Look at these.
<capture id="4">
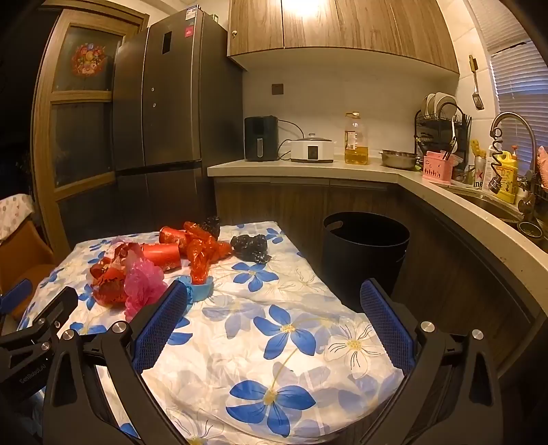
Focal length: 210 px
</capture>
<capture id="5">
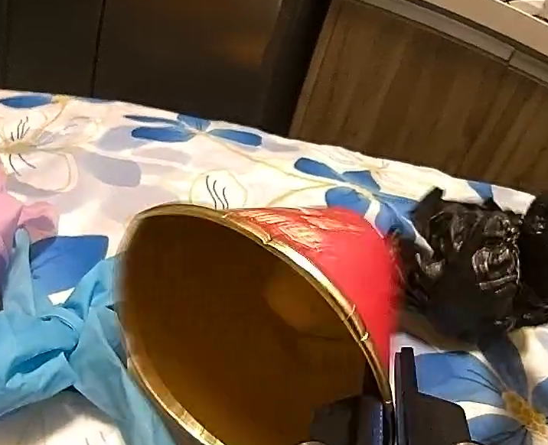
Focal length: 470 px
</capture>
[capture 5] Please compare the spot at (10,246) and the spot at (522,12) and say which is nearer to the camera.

The spot at (10,246)

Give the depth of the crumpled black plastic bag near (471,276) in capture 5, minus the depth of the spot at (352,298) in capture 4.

-27.2 centimetres

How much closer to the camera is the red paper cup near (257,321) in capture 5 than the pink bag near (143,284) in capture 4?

9.9 centimetres

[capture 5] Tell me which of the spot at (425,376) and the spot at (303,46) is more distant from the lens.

The spot at (303,46)

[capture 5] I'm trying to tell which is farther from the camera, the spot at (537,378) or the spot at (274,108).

The spot at (274,108)

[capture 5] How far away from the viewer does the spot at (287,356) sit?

15.4 centimetres

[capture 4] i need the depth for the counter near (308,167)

95.9 centimetres

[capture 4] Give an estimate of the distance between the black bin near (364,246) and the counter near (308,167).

65.3 centimetres

